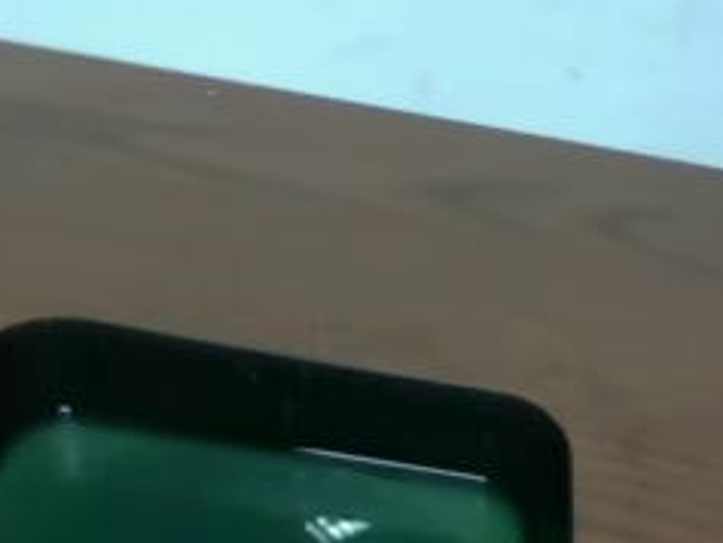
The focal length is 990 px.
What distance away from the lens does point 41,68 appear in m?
0.616

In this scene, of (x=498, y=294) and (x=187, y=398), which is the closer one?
(x=187, y=398)

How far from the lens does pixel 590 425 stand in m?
0.380

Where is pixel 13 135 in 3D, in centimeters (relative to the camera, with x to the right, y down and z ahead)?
(-17.9, -7.1, 53.5)

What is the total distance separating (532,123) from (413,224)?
0.435ft

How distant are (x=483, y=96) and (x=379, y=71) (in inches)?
2.47

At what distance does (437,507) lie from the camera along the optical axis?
32.9 cm

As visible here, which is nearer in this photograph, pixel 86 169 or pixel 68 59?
pixel 86 169

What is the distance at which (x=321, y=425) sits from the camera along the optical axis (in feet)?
1.110

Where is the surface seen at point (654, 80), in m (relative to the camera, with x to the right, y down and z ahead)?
(0.172, -0.111, 0.565)

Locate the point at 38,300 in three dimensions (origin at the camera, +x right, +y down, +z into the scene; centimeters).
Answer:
(-12.9, 1.2, 41.5)

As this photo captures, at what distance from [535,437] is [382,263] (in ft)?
0.546

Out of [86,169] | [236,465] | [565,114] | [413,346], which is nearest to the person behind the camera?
[236,465]

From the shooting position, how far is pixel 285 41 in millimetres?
582

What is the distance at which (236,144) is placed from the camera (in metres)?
0.558

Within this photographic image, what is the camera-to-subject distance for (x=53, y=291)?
16.56 inches

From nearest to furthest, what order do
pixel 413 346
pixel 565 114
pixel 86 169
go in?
pixel 413 346 → pixel 86 169 → pixel 565 114

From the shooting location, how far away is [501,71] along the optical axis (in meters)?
0.574

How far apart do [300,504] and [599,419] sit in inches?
5.09

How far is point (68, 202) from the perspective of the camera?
483 mm

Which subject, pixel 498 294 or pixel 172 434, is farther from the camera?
pixel 498 294

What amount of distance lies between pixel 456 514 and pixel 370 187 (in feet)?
0.796

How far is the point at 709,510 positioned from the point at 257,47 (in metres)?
0.373
